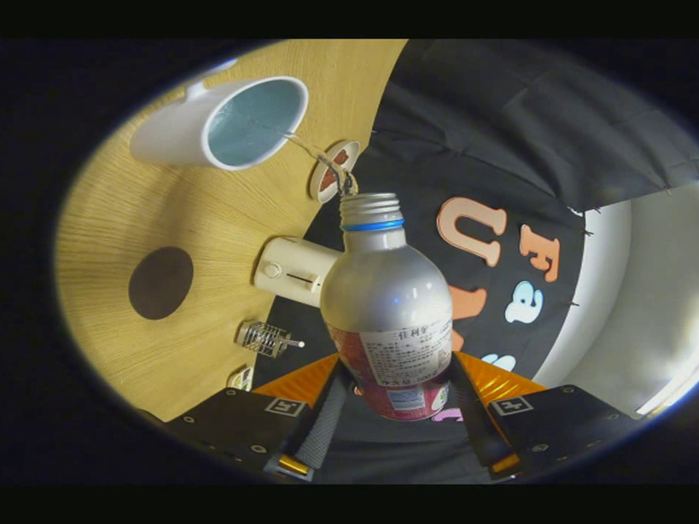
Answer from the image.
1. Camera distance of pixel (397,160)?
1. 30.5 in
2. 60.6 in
1
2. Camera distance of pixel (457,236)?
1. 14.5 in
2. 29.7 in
2
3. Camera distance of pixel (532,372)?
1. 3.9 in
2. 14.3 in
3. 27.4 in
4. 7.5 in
3
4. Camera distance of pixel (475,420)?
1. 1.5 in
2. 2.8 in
2
